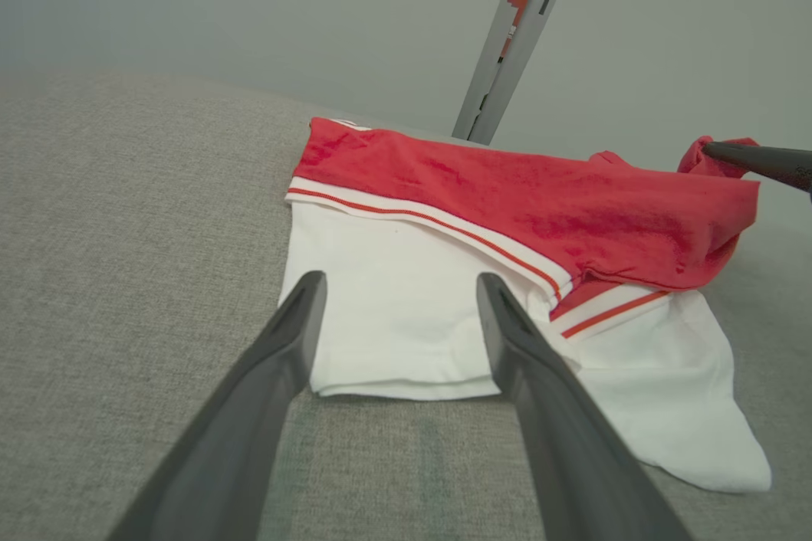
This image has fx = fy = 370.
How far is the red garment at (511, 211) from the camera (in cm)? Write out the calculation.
Real size: about 23.2 cm
Opposite edges: (330, 185), (735, 244)
Size in pixels = sqrt((735 - 330)^2 + (244 - 185)^2) = 409 px
Depth = focal length * real size / size in pixels = 370 * 23.2 / 409 = 21.0 cm
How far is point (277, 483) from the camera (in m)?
0.122
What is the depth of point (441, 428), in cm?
14.7
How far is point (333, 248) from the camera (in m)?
0.190
